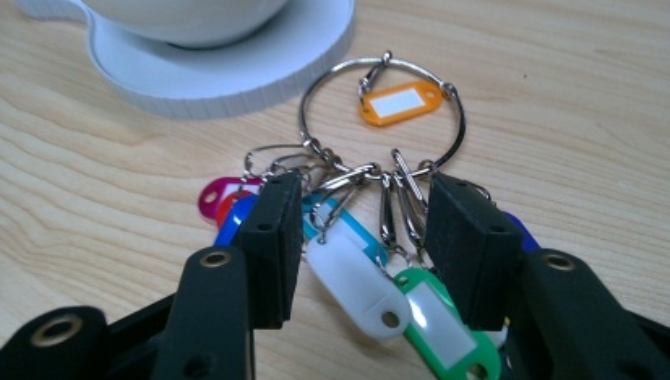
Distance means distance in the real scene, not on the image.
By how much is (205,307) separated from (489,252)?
0.056m

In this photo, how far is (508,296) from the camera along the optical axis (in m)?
0.074

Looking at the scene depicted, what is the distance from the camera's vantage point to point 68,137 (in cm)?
19.1

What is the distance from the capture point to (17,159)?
0.606 ft

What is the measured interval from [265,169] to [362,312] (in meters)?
0.084

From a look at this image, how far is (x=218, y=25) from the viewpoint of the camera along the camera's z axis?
0.173m

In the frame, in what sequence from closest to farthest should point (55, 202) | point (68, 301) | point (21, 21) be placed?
point (68, 301)
point (55, 202)
point (21, 21)

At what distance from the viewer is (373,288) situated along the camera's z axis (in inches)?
5.13

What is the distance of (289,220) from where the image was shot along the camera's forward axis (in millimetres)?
84

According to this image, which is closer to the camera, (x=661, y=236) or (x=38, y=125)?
(x=661, y=236)

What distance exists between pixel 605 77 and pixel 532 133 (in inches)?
2.58

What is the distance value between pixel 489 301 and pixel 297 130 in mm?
133

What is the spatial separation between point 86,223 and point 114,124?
0.062 meters

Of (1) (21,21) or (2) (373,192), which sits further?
(1) (21,21)

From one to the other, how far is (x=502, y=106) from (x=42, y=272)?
0.762ft

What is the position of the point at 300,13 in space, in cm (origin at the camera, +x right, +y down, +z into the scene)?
(-2.1, -10.9, 21.7)

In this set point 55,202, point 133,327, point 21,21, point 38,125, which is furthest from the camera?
point 21,21

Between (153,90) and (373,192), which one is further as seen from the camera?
(153,90)

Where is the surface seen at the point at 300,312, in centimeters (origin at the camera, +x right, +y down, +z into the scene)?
(-1.3, 4.8, 13.7)

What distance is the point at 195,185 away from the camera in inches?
6.70

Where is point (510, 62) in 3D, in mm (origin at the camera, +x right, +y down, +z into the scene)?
(103, -75, 206)

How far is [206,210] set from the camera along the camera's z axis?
0.524 ft

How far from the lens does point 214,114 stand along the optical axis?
0.190 meters
